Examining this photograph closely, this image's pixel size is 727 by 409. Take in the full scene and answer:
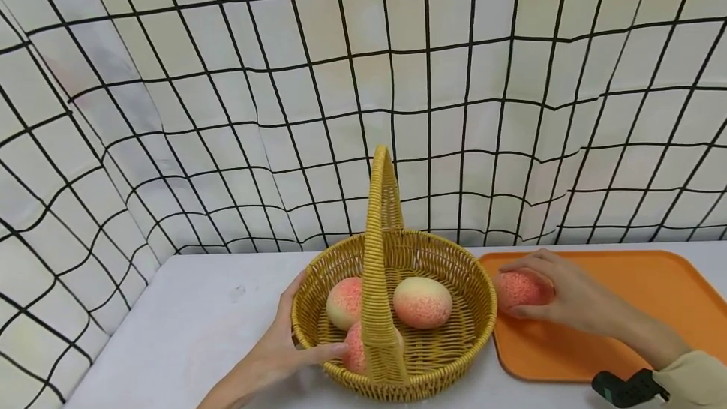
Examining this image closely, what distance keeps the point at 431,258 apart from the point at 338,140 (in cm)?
24.3

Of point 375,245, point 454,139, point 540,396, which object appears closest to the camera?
point 375,245

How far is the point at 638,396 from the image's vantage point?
35.2 centimetres

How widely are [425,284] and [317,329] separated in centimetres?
16.5

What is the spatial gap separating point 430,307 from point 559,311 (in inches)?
5.62

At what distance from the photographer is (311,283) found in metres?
0.507

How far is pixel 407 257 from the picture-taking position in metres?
0.579

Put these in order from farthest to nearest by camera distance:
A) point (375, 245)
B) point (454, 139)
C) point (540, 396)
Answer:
point (454, 139)
point (540, 396)
point (375, 245)

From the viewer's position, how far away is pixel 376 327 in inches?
11.35

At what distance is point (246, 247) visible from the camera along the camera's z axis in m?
0.709

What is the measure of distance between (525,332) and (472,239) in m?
0.216

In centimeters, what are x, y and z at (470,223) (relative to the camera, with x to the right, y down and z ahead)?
(18.7, 3.7, 63.9)

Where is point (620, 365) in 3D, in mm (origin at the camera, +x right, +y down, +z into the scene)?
(295, 205, 421)

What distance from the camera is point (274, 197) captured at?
62.2cm

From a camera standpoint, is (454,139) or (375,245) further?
(454,139)

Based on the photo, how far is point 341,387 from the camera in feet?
1.454

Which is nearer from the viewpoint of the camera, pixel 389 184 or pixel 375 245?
pixel 375 245

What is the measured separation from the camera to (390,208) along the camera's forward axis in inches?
20.56

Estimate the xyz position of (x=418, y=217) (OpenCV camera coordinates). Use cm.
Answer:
(9.7, 2.6, 64.6)

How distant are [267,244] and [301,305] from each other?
257mm

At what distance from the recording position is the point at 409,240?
0.560 m

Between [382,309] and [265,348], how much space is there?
18.9cm
